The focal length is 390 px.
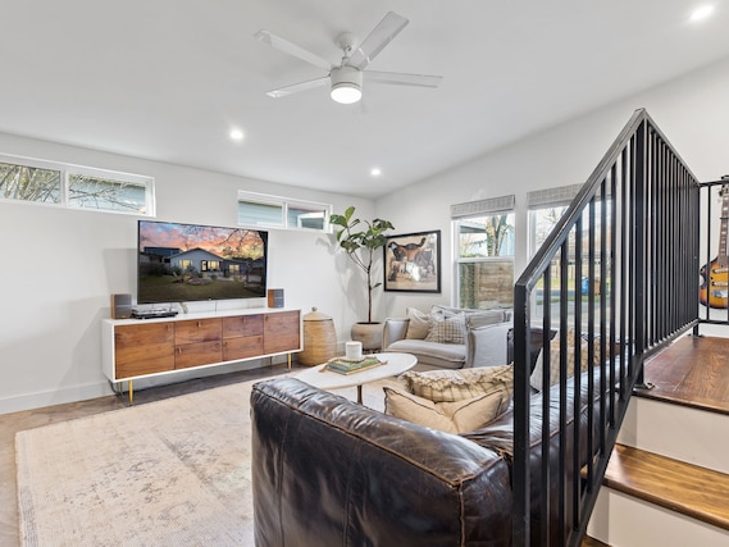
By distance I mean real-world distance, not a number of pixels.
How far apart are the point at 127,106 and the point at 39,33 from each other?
2.65 feet

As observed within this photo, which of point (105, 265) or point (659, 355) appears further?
point (105, 265)

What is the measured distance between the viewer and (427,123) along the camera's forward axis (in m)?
3.85

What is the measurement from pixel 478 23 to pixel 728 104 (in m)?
2.42

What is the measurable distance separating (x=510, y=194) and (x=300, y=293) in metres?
2.93

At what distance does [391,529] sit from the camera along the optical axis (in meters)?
0.85

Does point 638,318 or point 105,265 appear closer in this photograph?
point 638,318

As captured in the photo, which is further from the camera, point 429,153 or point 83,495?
point 429,153

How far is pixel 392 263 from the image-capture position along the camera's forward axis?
5.98 metres

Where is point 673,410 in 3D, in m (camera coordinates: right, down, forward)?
(1.00, 0.45, 1.31)

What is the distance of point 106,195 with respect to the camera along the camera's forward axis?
3.84 metres

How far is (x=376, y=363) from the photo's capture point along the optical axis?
304 centimetres

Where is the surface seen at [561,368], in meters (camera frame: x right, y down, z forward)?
(0.41, 0.20, 0.84)

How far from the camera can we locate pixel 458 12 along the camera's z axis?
2.41 meters

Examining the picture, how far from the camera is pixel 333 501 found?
3.30 ft

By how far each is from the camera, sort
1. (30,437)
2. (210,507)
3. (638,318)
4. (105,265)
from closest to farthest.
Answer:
1. (638,318)
2. (210,507)
3. (30,437)
4. (105,265)

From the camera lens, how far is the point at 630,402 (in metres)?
1.38

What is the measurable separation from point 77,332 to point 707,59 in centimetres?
598

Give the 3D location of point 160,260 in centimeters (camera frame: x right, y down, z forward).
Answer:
(-203, -13, 382)

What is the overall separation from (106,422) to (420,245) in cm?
413

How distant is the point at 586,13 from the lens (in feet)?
8.35

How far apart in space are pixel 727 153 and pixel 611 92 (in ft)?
3.40

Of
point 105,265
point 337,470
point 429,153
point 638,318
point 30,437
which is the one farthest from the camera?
point 429,153
